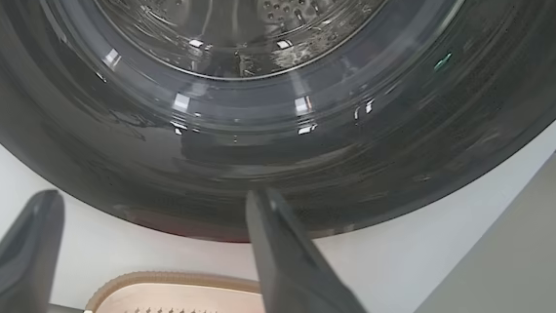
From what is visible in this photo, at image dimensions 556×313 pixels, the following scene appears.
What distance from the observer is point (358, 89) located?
1.343ft

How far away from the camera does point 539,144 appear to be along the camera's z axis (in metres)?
0.467

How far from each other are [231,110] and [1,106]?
0.192m

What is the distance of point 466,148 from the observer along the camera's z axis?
40.0 centimetres

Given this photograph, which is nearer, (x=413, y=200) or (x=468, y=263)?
(x=413, y=200)

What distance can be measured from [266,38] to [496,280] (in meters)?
0.715

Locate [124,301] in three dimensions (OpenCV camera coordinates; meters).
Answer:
(-0.158, 0.154, 0.487)

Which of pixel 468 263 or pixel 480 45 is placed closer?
pixel 480 45

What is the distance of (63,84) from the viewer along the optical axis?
34.8 centimetres

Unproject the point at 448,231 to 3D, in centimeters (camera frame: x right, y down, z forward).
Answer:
(15.9, 7.2, 52.2)

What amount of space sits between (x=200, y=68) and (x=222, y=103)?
1.43 inches

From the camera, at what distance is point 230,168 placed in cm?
41.0

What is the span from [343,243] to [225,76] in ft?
0.699

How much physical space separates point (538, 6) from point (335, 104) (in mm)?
148

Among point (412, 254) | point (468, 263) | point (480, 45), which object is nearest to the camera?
point (480, 45)

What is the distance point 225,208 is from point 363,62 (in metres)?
0.165

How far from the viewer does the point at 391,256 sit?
1.752ft

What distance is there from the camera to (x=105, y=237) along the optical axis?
47.7cm

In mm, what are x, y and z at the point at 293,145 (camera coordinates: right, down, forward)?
(11, -9, 415)

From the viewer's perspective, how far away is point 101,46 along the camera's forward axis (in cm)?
36.8

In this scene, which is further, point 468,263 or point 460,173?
point 468,263

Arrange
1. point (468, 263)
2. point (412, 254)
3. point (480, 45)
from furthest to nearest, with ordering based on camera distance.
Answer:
point (468, 263) > point (412, 254) > point (480, 45)

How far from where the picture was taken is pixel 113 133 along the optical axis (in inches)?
14.86
